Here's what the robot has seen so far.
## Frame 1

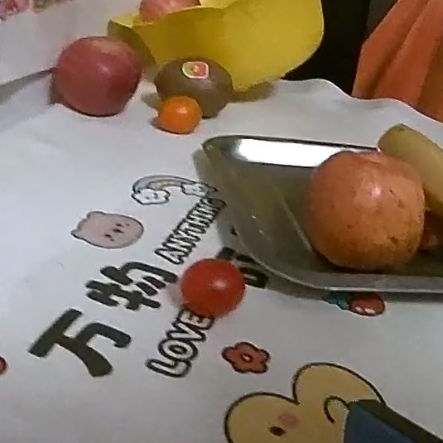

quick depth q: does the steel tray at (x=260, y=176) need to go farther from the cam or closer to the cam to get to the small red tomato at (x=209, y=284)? closer
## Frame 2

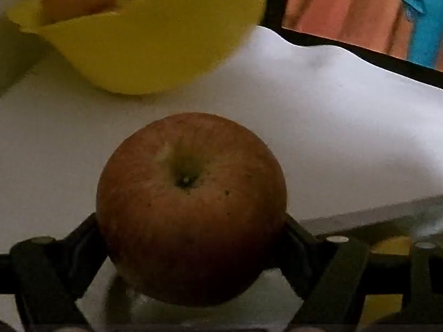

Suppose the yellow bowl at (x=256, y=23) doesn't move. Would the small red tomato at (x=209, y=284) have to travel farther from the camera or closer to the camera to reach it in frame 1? farther
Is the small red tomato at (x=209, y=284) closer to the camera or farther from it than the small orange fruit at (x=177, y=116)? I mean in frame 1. closer
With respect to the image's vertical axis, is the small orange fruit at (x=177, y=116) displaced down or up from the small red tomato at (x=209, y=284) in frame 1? up
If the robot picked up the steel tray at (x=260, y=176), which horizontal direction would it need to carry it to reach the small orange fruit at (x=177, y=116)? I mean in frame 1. left
